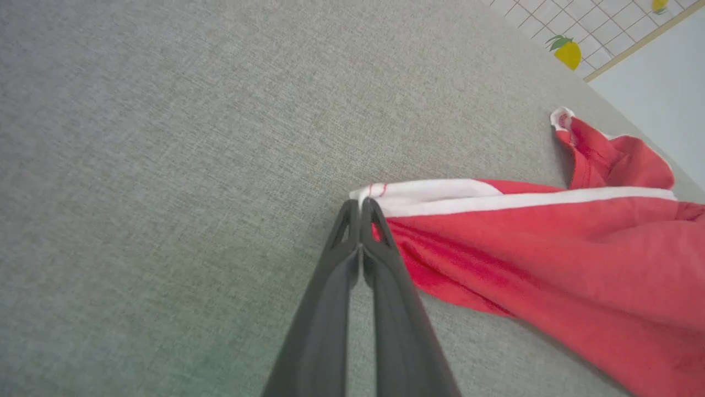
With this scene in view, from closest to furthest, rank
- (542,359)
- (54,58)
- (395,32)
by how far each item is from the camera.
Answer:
(54,58)
(542,359)
(395,32)

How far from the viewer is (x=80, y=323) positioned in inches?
3.55

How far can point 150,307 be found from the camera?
9.8 cm

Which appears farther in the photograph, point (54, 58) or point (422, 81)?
point (422, 81)

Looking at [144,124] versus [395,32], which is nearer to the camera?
[144,124]

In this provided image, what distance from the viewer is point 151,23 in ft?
0.44

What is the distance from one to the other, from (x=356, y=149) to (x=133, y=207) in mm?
103

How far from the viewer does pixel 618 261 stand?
0.14 metres

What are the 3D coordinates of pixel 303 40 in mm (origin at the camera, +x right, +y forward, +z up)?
(-28, 162, 89)

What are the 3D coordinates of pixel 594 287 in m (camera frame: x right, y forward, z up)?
(0.137, 0.145, -0.056)

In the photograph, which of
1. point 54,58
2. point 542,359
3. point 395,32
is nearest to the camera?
point 54,58

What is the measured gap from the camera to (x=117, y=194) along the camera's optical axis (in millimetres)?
105

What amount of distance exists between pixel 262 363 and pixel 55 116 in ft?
0.43

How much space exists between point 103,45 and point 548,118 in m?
0.30

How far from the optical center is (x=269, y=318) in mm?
110

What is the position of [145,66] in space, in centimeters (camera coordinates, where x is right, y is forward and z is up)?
(-9.7, 12.5, 5.7)

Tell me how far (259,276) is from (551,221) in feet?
0.56

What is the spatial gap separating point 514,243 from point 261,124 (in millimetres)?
145

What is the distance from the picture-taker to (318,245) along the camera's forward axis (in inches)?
4.91

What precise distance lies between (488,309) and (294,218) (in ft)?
0.37

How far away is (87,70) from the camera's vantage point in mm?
116

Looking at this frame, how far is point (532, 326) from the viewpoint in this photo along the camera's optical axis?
151 mm

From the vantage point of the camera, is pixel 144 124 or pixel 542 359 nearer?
pixel 144 124
